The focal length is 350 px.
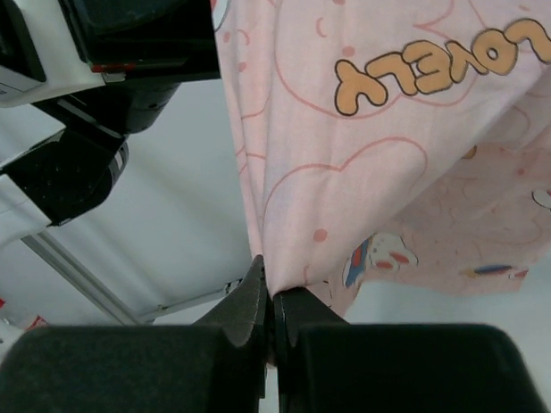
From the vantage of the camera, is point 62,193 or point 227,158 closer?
point 62,193

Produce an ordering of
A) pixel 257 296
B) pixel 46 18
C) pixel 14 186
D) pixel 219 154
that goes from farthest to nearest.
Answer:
1. pixel 219 154
2. pixel 14 186
3. pixel 46 18
4. pixel 257 296

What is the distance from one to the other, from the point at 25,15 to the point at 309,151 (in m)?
0.149

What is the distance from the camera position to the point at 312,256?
0.109 m

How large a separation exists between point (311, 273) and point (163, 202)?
0.612m

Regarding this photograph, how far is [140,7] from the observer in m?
0.157

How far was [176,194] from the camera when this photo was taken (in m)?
0.663

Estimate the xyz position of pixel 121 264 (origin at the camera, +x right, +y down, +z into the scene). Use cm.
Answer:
(-34.4, 13.0, 77.9)

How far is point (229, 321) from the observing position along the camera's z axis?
82mm

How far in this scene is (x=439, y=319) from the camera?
46.6 cm

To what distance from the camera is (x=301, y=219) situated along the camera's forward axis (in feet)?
0.355

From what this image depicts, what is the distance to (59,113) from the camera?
242 mm

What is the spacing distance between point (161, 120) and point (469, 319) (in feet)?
1.784

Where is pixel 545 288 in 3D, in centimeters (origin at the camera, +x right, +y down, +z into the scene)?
(33.6, 10.2, 43.1)

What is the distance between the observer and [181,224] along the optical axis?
27.62 inches

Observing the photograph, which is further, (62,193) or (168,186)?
(168,186)

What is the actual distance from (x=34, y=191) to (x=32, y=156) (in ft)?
0.081

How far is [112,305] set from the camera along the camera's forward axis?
0.789 meters

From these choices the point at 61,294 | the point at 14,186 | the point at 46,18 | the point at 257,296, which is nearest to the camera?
the point at 257,296

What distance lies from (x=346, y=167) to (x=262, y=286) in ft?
0.151

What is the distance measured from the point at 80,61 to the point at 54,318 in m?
0.932

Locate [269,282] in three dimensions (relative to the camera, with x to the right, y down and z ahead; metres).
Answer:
(-0.002, 0.023, 0.107)

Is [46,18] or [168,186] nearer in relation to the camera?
[46,18]
